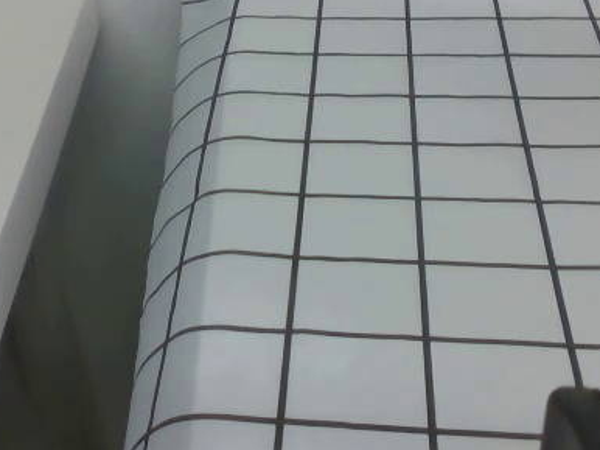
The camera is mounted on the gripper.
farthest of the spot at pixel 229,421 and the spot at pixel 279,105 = spot at pixel 279,105
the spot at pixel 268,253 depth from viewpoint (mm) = 377
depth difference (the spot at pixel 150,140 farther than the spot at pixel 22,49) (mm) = 151
